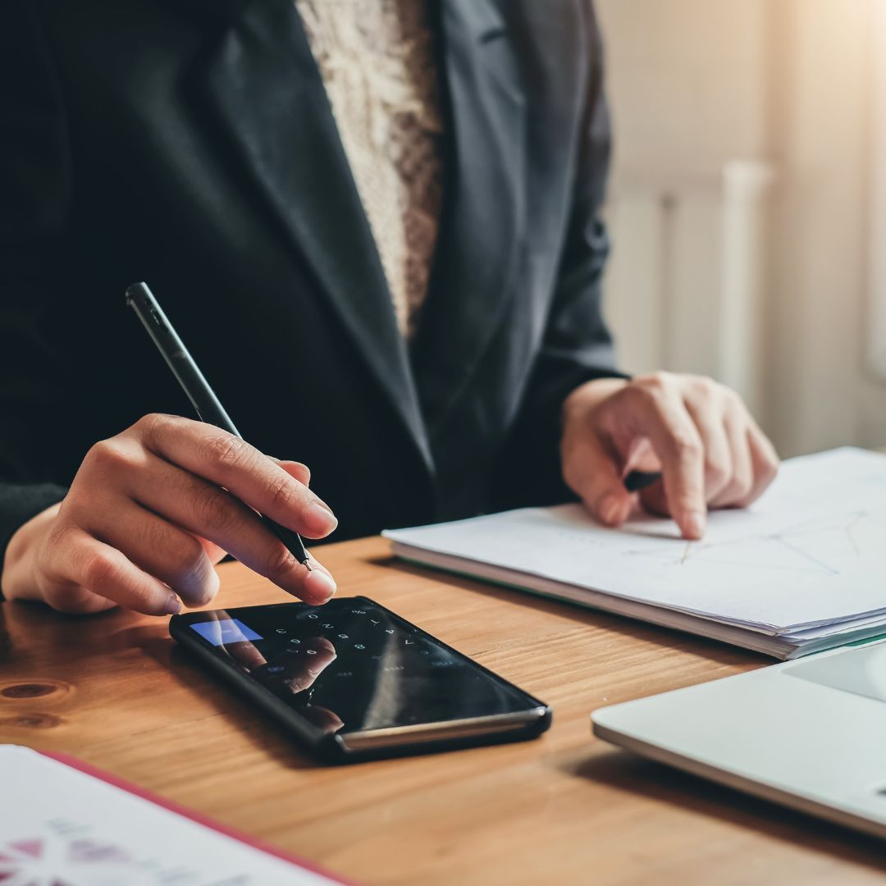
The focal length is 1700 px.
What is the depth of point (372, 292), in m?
0.936
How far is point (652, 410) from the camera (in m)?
0.825
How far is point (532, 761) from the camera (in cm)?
51.7
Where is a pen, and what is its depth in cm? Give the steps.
Pixel: (198, 389)
Edges: (131, 285), (309, 569)
Size in pixels = sqrt((309 - 131)^2 + (569 - 285)^2) = 335 px
True size: about 13.0 cm
Distance = focal length * true size / size in pixels = 1700 * 13.0 / 335 = 66.0 cm
